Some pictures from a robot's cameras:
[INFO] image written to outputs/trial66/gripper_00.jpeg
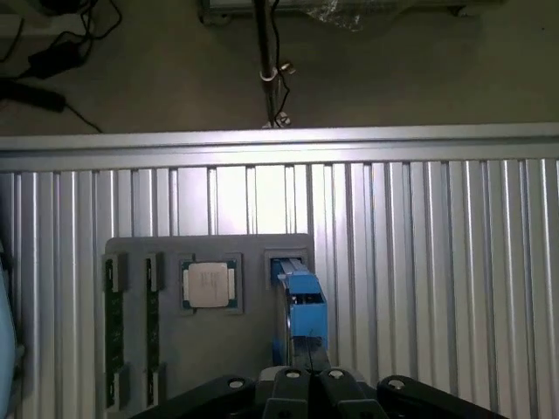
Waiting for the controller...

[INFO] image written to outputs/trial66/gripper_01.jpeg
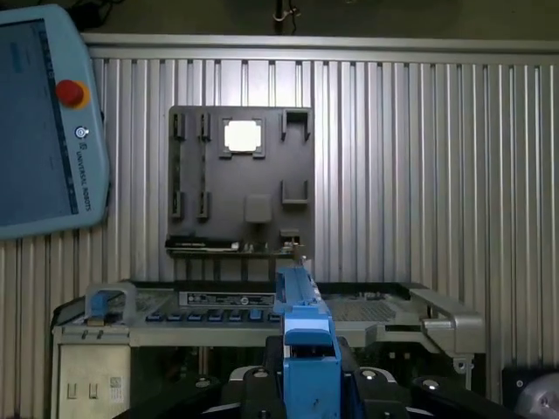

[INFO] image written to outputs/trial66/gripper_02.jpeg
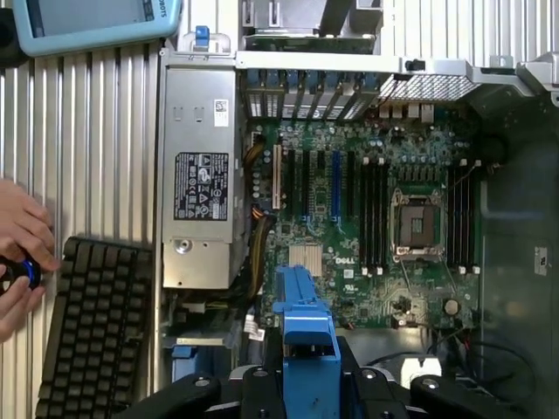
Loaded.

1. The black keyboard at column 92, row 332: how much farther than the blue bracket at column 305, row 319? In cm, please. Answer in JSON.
{"result_cm": 33.8}
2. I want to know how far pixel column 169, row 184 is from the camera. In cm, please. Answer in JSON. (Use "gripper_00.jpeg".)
{"result_cm": 34.8}
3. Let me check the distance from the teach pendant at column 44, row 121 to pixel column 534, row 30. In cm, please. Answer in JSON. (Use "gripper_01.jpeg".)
{"result_cm": 173.5}
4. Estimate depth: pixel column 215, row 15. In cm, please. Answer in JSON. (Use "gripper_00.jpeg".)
{"result_cm": 116.3}
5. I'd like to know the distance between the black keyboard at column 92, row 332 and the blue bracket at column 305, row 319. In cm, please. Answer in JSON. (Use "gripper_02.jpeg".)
{"result_cm": 44.3}
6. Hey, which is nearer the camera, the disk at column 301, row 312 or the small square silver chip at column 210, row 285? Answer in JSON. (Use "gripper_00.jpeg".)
{"result": "disk"}
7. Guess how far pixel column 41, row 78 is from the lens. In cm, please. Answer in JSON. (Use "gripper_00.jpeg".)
{"result_cm": 118.8}
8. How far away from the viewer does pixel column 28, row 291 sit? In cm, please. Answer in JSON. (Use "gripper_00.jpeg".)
{"result_cm": 34.2}
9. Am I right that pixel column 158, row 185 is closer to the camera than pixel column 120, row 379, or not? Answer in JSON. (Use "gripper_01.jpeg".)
{"result": false}
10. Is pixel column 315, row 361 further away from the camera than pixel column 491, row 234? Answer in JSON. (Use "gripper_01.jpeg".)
{"result": false}
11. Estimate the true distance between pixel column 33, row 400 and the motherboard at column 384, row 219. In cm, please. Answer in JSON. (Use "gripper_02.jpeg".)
{"result_cm": 55.7}
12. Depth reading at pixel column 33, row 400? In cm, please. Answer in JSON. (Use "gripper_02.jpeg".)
{"result_cm": 48.2}
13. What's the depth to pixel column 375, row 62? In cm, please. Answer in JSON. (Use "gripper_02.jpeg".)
{"result_cm": 32.7}
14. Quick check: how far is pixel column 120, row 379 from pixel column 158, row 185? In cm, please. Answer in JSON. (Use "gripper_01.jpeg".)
{"result_cm": 25.7}
